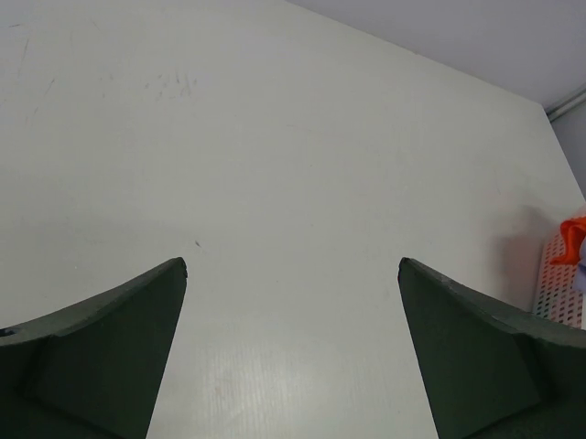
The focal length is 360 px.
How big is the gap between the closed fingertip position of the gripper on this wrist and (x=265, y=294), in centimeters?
21.4

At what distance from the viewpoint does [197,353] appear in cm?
30.9

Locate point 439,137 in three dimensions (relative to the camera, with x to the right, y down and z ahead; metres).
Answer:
(0.254, -0.154, 0.608)

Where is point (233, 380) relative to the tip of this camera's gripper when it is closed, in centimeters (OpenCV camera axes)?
(-4.6, 11.5, 16.4)

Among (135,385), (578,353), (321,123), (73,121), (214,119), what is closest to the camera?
(578,353)

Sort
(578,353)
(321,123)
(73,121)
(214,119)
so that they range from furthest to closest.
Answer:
(321,123) > (214,119) > (73,121) > (578,353)

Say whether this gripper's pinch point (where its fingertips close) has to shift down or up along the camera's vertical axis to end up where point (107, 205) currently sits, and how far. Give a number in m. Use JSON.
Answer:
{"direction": "up", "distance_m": 0.038}

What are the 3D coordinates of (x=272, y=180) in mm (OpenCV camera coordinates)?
(-20, -54, 416)

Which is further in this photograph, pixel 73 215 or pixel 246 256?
pixel 246 256

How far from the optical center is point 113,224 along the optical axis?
0.321 m

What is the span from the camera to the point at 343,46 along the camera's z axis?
0.595 metres

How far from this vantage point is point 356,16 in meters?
0.623

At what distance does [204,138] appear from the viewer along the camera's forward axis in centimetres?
40.1

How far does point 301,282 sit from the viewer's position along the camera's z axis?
379mm

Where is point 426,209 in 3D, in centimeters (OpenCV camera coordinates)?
(19.6, -2.6, 51.5)

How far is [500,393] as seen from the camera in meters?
0.076

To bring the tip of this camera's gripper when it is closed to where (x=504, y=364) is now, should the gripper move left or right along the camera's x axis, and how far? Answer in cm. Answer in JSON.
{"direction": "right", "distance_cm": 4.7}

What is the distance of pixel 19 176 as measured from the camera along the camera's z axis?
0.305 m

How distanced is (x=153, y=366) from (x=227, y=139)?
331 millimetres

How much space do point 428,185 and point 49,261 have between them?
48.2 centimetres

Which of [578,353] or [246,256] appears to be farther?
[246,256]

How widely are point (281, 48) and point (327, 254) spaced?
31.7 cm

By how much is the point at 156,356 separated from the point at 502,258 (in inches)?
22.34

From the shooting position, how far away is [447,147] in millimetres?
606

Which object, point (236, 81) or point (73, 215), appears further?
point (236, 81)

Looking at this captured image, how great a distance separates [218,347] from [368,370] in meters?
0.159

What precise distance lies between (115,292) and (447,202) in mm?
528
